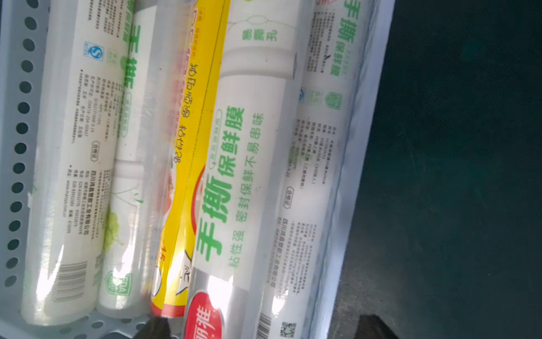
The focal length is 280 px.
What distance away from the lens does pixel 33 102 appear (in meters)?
0.207

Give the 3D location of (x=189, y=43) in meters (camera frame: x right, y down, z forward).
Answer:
(-0.061, -0.086, 0.206)

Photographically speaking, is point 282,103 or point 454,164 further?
point 454,164

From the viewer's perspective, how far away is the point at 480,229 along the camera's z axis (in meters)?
0.205

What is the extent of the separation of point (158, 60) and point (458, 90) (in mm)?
215

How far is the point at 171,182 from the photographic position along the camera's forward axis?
0.697ft

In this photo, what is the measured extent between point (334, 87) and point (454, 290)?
16.2 centimetres

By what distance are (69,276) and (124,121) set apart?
11.2 cm

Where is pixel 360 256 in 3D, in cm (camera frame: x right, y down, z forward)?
(6.9, 6.4, 22.2)

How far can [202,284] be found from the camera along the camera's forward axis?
157 millimetres

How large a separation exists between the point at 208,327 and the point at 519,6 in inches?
10.81

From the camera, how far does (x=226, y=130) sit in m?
0.150

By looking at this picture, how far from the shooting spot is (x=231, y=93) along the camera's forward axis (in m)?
0.150

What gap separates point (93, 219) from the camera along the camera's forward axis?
0.197 m

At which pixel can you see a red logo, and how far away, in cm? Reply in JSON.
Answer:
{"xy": [204, 337], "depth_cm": 15.7}

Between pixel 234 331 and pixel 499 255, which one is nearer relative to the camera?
pixel 234 331

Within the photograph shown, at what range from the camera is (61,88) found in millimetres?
174

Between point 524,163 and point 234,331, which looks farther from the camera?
point 524,163
